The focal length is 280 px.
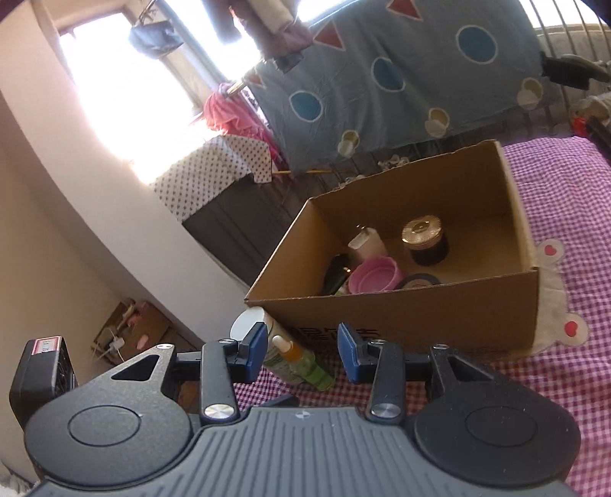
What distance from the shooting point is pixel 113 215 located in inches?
31.62

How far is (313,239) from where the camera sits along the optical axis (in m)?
0.445

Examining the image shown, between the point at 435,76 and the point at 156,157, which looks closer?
the point at 435,76

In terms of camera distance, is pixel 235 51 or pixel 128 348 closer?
pixel 128 348

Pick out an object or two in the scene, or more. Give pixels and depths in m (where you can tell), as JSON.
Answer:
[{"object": "pink bowl", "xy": [374, 278], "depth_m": 0.385}, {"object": "gold-lidded dark jar", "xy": [424, 240], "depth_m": 0.328}, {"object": "tape roll", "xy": [418, 282]}, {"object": "cardboard box", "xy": [420, 317], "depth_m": 0.202}, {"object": "small green dropper bottle", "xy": [301, 361], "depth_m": 0.280}]

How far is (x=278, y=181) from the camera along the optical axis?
76.88 inches

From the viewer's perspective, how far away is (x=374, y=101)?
4.342 ft

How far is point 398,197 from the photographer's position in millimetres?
372

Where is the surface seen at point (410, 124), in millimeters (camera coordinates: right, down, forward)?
(574, -730, 1335)

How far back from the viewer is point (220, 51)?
5.439 ft

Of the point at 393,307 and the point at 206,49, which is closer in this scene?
the point at 393,307

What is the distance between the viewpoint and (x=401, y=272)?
0.371 m

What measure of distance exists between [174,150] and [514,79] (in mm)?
1980

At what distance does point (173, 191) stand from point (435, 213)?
3.293 feet

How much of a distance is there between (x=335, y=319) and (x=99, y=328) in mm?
1421

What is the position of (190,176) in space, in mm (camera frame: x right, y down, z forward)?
(-478, -358, 1103)

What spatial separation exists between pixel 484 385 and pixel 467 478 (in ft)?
0.114

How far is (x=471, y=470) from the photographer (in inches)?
1.43
